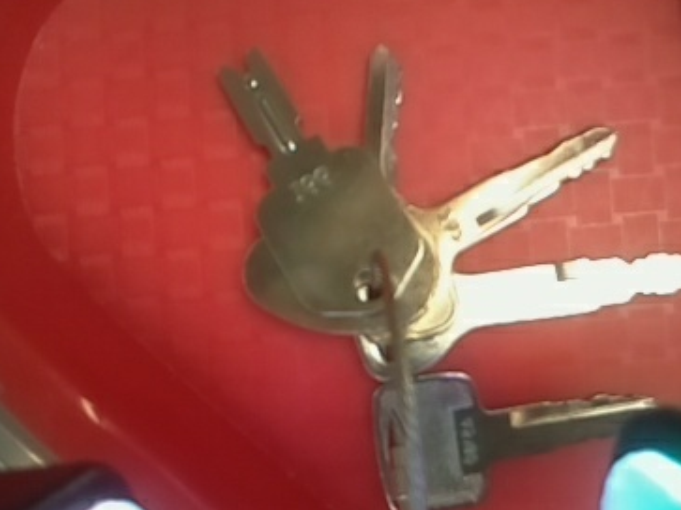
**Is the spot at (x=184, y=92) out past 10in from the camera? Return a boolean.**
False

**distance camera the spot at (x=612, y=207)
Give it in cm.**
10.5cm

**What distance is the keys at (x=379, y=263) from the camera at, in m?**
0.102m

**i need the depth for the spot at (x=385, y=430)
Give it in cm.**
10.5cm

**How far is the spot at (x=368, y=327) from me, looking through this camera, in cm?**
10.2cm

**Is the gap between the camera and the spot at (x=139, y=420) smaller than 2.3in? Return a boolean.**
False

